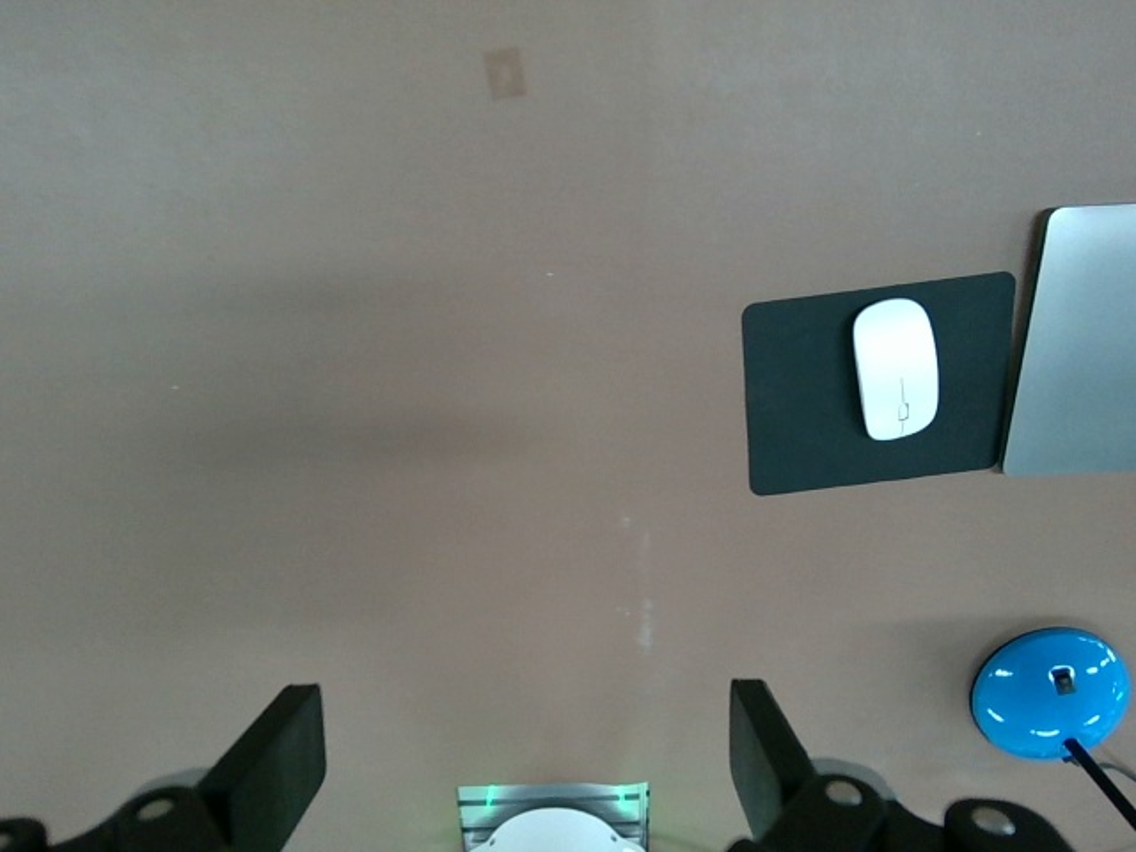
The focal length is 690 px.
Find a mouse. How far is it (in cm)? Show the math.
Location: (893, 338)
Endpoints: (889, 300), (906, 436)
Apparent span = √((906 - 889)² + (436 - 300)²) = 137 px
True span ≈ 10.8 cm
Depth = focal length × true span / apparent span = 690 × 10.8 / 137 = 54.4 cm
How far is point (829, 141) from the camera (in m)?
0.477
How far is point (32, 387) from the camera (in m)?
0.539
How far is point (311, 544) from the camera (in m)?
0.591
